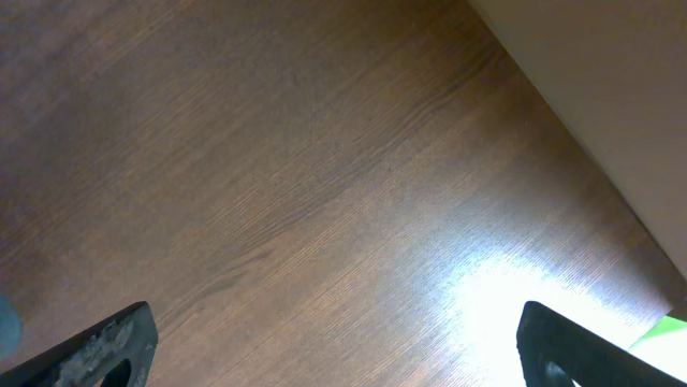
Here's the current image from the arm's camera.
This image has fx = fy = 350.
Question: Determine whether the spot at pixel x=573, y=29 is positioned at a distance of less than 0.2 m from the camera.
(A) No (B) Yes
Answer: A

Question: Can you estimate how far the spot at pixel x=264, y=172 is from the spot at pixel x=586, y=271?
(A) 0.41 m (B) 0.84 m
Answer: A

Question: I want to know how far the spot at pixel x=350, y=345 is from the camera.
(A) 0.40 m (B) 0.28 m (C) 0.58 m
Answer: A

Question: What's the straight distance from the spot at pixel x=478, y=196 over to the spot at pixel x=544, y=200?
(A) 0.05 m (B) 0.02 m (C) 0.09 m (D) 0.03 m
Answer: C

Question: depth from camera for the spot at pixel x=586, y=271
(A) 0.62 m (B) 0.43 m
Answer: B

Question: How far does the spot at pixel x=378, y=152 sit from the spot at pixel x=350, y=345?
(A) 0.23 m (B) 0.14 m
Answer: A

